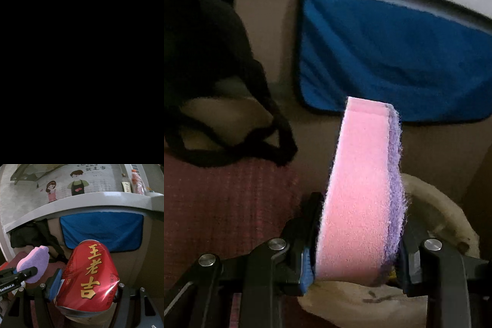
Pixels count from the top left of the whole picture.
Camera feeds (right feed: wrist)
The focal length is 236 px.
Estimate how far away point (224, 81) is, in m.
0.302
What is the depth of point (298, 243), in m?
0.078
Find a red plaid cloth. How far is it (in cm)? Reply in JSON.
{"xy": [173, 204], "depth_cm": 24.4}
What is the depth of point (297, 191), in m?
0.382
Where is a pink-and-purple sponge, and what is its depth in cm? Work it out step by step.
Location: (361, 197)
Opposite edges: (327, 187), (404, 202)
Size in pixels = √((404 - 327)² + (202 - 187)²) = 78 px
Actual size ≈ 3.1 cm
Depth = focal length × actual size / size in pixels = 236 × 3.1 / 78 = 9.4 cm
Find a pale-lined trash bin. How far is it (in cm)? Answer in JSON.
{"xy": [445, 216], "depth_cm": 33.4}
